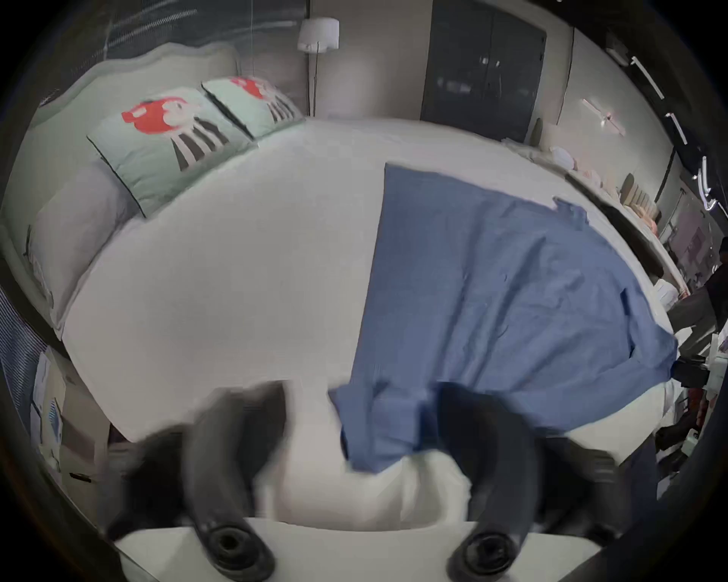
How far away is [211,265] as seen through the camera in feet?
0.70

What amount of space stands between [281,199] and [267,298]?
0.630ft

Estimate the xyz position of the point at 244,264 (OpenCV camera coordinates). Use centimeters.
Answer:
(-13.3, -2.9, 21.3)

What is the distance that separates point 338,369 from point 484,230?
10.34 inches

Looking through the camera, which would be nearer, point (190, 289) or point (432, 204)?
point (190, 289)

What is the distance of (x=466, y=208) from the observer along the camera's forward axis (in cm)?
30.0

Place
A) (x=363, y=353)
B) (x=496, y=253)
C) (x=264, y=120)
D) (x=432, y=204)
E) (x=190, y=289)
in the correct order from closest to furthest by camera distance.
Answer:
(x=363, y=353) → (x=190, y=289) → (x=496, y=253) → (x=432, y=204) → (x=264, y=120)

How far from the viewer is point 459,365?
0.16 m

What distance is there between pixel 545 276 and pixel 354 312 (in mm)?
251

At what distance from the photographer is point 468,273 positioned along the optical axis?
0.21m

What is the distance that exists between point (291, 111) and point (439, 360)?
1134 millimetres

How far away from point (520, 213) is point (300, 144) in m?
0.59

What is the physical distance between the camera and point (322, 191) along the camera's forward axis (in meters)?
0.32

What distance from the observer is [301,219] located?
0.27 m

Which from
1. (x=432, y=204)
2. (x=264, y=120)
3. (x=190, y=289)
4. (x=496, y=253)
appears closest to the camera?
(x=190, y=289)

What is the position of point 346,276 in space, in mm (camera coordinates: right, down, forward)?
(-17, -13, 207)

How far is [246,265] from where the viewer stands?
213mm

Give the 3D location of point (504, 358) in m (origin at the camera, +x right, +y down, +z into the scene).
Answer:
(0.124, 0.060, 0.159)

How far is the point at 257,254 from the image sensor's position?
8.80 inches

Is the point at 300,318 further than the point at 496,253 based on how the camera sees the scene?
No

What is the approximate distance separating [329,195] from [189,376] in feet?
0.96

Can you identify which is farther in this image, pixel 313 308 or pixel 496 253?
pixel 496 253

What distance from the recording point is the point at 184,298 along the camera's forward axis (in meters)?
0.18
